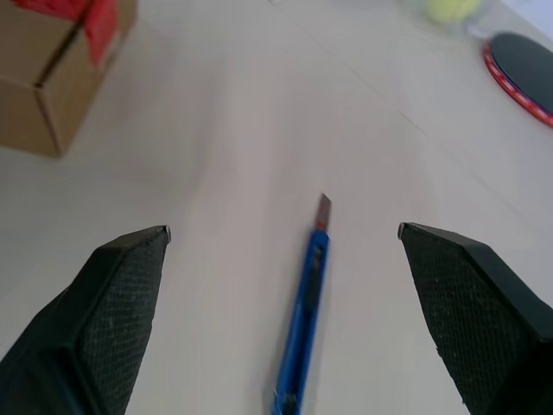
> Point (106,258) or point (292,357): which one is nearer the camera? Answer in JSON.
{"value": "point (106,258)"}
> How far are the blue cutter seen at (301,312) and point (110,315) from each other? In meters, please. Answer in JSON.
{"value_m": 0.139}
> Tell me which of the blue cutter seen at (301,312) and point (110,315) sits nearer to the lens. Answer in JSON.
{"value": "point (110,315)"}
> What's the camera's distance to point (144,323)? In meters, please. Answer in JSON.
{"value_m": 0.084}
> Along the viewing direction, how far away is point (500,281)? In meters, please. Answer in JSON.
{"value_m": 0.065}
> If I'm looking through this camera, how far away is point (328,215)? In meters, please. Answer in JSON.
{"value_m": 0.240}
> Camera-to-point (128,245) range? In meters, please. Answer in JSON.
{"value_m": 0.077}
